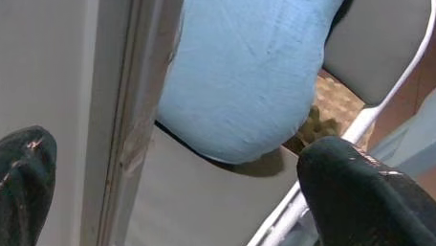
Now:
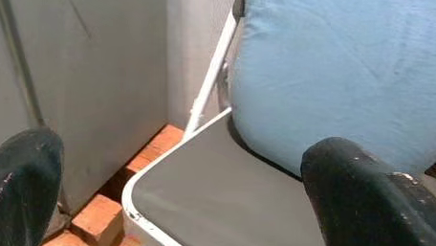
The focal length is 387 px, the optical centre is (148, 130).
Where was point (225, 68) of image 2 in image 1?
hidden
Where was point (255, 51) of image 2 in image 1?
hidden
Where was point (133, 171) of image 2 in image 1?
hidden
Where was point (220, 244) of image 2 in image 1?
hidden
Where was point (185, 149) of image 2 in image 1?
hidden
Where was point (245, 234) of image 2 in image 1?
hidden
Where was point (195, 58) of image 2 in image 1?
hidden
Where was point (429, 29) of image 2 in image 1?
[298, 17]
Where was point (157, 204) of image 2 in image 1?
hidden
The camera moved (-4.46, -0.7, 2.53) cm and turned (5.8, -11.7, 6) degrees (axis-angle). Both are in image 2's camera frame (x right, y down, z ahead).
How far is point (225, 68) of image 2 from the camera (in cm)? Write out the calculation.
Same point in image 1: hidden, so can't triangulate
Depth ~ 71.1 cm
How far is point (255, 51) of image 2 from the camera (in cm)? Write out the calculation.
Same point in image 1: hidden, so can't triangulate
Depth ~ 59.5 cm
